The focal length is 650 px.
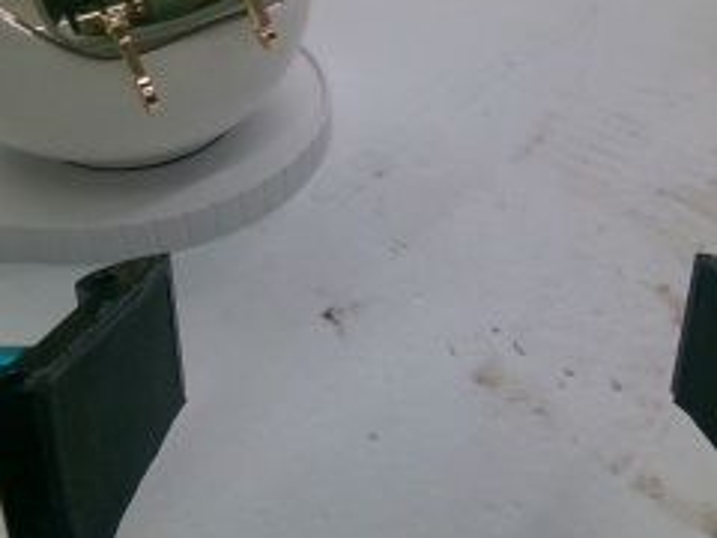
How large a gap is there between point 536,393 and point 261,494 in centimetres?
8.3

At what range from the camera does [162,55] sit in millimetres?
178

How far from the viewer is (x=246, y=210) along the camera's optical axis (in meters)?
0.230

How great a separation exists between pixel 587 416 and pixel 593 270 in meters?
0.062

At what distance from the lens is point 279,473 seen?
16.6 centimetres

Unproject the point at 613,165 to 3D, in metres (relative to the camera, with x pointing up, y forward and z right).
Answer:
(0.043, 0.270, 0.107)

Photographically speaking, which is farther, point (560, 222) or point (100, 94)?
point (560, 222)

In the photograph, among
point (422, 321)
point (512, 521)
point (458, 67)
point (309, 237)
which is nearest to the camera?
point (512, 521)

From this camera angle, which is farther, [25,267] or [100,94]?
[25,267]

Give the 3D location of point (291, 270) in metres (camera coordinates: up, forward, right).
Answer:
(-0.001, 0.218, -0.022)

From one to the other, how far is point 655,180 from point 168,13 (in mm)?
196

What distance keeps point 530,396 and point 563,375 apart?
0.046 ft

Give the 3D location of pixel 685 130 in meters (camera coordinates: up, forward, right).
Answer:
(0.063, 0.293, 0.149)

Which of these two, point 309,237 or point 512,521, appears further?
point 309,237

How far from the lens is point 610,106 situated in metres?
0.303

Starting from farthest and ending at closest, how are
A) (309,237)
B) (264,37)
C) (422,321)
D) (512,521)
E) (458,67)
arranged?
(458,67), (309,237), (422,321), (264,37), (512,521)

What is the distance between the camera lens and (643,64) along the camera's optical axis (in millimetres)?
336

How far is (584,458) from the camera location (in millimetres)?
173

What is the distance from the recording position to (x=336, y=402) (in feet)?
0.598

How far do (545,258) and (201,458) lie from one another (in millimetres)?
133

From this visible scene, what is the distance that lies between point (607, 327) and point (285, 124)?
14.1 centimetres

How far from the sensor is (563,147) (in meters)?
0.277

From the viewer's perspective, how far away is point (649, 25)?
0.370 m
